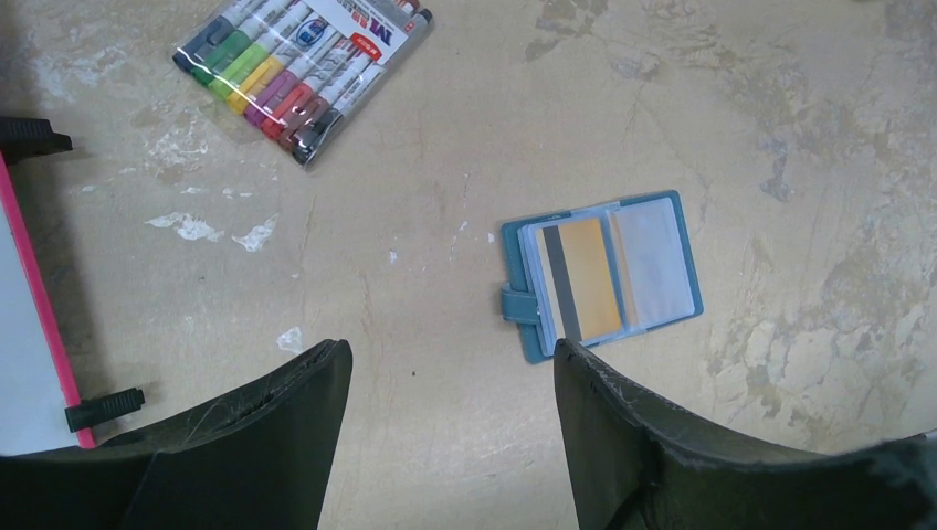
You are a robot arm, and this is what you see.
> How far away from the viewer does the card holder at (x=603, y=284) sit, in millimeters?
The depth is 349 millimeters.
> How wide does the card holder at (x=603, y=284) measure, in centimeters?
The card holder at (x=603, y=284): about 9.9 centimeters.
